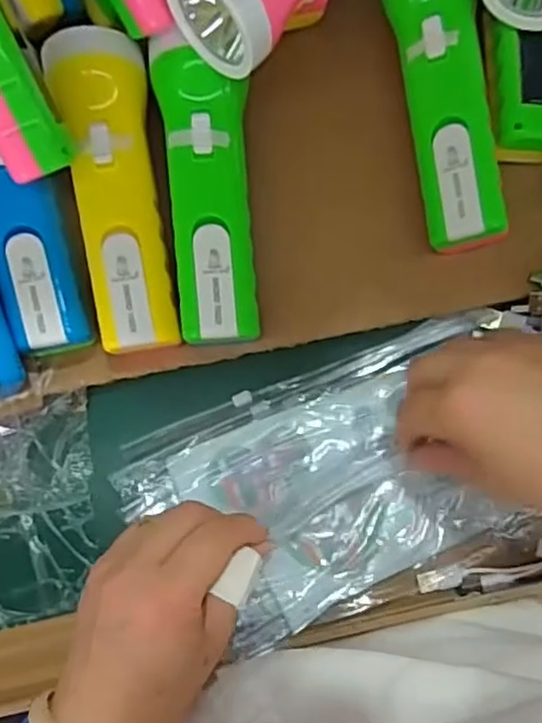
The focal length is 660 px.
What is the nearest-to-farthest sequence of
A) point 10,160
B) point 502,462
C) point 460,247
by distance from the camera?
point 502,462 → point 10,160 → point 460,247

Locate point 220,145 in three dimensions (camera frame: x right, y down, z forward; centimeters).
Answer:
(-2.6, -11.2, 37.6)

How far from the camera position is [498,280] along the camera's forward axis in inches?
15.39

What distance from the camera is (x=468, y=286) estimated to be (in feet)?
1.290

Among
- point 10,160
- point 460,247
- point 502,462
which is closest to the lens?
point 502,462

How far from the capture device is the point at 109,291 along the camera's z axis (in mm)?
372

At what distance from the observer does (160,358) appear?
0.400 meters

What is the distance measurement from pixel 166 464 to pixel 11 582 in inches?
4.86

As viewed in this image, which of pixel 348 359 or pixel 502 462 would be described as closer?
pixel 502 462

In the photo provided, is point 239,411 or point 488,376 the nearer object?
point 488,376

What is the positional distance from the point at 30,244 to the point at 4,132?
0.192ft

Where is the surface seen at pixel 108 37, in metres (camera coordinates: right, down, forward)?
(-0.084, -0.167, 0.386)

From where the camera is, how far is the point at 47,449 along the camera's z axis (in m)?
0.412

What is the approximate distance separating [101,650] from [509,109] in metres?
0.350

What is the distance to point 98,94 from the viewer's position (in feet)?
1.242

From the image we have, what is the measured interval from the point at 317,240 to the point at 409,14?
0.412 feet

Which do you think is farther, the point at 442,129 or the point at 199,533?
the point at 442,129

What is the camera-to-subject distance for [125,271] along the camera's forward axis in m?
0.371

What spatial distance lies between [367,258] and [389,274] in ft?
0.053

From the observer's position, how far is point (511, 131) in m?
0.375

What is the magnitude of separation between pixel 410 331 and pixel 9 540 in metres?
0.279

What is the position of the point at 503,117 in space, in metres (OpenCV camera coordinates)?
(0.129, -0.133, 0.382)

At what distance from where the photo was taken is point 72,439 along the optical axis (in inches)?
16.26
